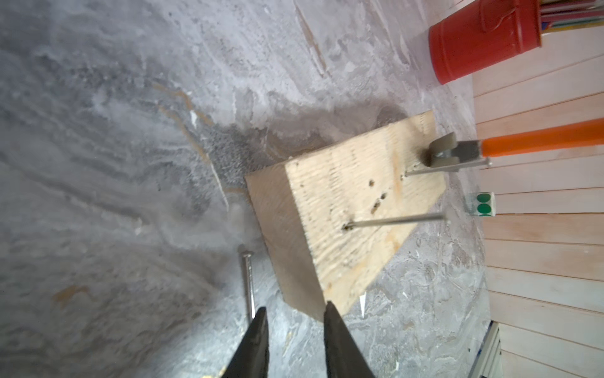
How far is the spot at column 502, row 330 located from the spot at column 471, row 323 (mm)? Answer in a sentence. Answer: The vector from the spot at column 502, row 330 to the spot at column 471, row 323 has a length of 298 millimetres.
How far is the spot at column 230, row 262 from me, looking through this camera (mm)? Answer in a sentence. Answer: The estimated depth of the spot at column 230, row 262 from the camera is 112 millimetres.
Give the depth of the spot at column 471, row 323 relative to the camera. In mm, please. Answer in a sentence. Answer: The spot at column 471, row 323 is at a depth of 398 millimetres.
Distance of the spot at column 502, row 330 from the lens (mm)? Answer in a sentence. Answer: The scene depth at the spot at column 502, row 330 is 563 millimetres.
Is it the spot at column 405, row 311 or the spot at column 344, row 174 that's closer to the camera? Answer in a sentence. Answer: Out of the spot at column 405, row 311 and the spot at column 344, row 174, closest to the camera is the spot at column 344, row 174.
